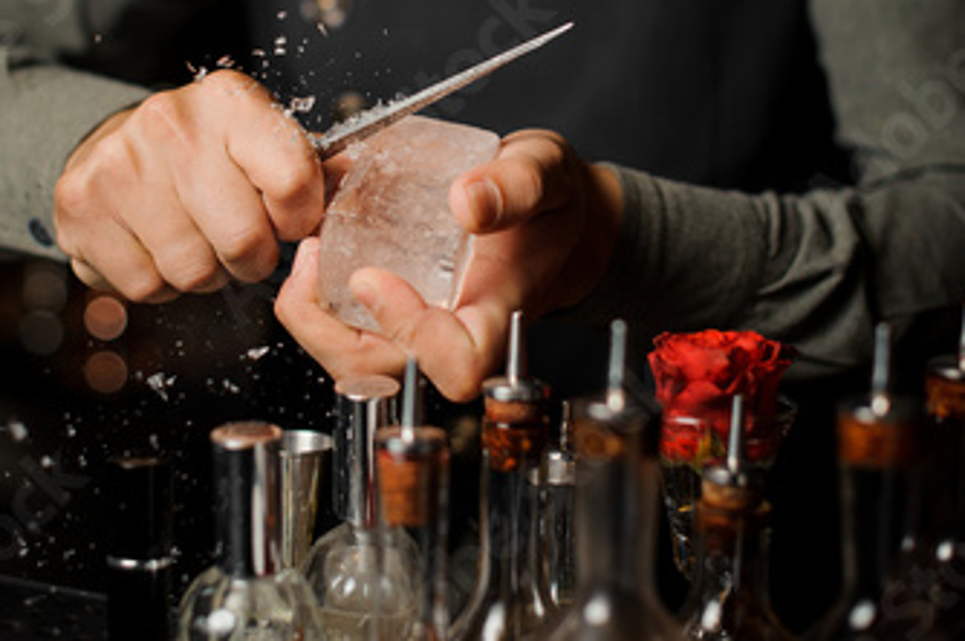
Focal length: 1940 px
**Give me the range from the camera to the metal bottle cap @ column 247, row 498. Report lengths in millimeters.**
Roughly 604 millimeters.

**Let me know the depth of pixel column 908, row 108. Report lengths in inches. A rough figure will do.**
Roughly 38 inches.

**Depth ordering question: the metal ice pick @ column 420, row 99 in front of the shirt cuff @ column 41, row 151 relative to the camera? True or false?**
True.

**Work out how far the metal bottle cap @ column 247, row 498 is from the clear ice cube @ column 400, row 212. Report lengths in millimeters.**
Roughly 130 millimeters.

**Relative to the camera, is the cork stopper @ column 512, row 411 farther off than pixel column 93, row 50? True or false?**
False.

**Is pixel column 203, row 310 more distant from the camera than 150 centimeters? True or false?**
False.

